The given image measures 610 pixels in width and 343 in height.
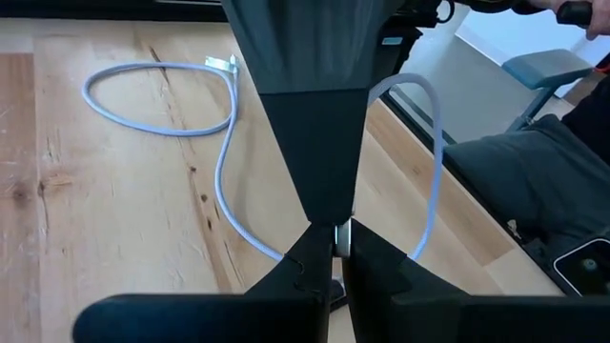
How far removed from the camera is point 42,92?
238 millimetres

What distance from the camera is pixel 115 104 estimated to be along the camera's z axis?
0.821 ft

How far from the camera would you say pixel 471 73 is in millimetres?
2418

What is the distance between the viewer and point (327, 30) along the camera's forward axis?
0.068 meters

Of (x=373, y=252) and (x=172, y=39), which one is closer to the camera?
(x=373, y=252)

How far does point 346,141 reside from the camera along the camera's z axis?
79mm

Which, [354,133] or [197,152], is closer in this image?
[354,133]

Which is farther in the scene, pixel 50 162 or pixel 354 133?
pixel 50 162

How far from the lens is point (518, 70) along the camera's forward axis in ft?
1.950

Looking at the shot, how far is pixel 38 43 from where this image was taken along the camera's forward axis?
10.85 inches

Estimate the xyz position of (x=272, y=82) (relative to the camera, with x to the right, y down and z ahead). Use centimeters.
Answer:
(-0.8, -2.2, 7.4)

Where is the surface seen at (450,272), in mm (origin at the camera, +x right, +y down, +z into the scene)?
(105, 72, 225)

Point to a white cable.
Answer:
(221,163)

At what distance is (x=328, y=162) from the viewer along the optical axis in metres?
0.081

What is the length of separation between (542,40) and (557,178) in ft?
7.394

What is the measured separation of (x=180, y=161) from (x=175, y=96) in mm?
79

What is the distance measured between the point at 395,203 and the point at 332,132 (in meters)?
0.193

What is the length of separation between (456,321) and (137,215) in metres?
0.199
